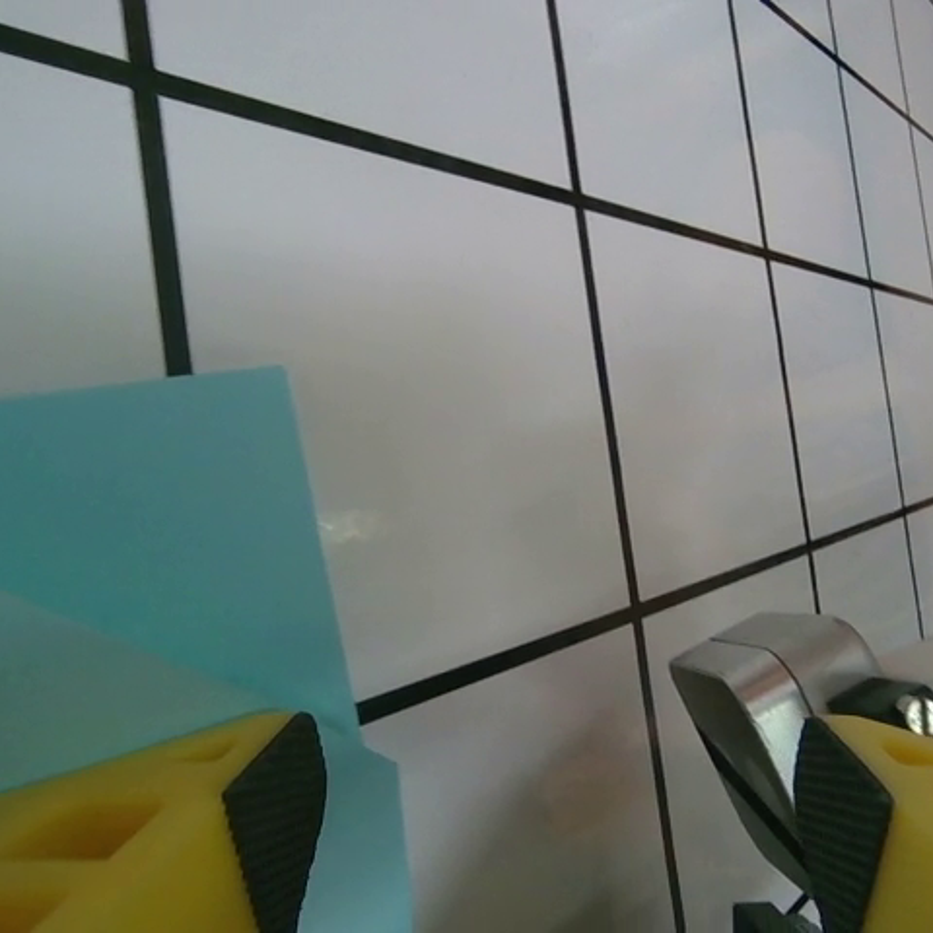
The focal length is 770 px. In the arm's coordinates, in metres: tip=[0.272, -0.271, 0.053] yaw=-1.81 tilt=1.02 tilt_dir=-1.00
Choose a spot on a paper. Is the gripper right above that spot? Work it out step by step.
Paper: at (144, 510)
Where the gripper would land: (368, 724)
Error right in the image ≈ -0.037 m
Error up in the image ≈ 0.029 m
Image right, in the arm's axes = (cos(yaw), sin(yaw)) = (cos(-1.81), sin(-1.81)) = (-0.237, -0.972)
Image up, in the arm's axes = (-sin(yaw), cos(yaw)) = (0.972, -0.237)
Move = error right × image right + error up × image up = -0.037 × (-0.237, -0.972) + 0.029 × (0.972, -0.237) = (0.037, 0.029) m
New position = tip + move = (0.272, -0.271) + (0.037, 0.029) = (0.309, -0.242) m
Length of the move = √(0.037² + 0.029²) = 0.047 m
Lined up (within 0.02 m)? 0.047 ≥ 0.02, so no
